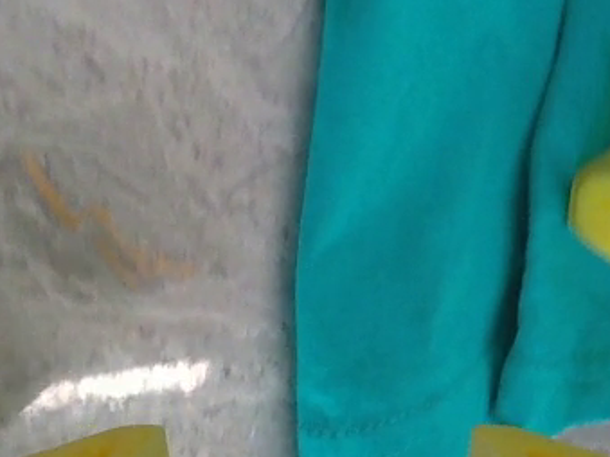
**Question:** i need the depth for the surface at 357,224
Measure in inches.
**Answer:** 5.2

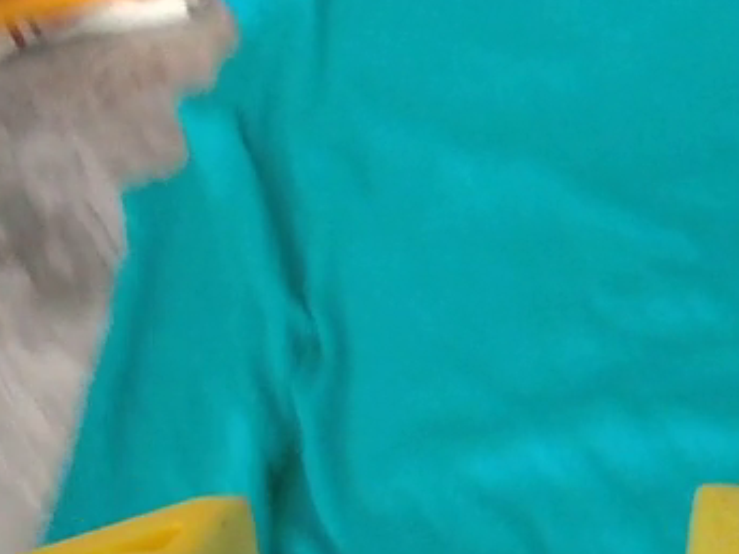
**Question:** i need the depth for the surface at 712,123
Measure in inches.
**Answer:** 12.2

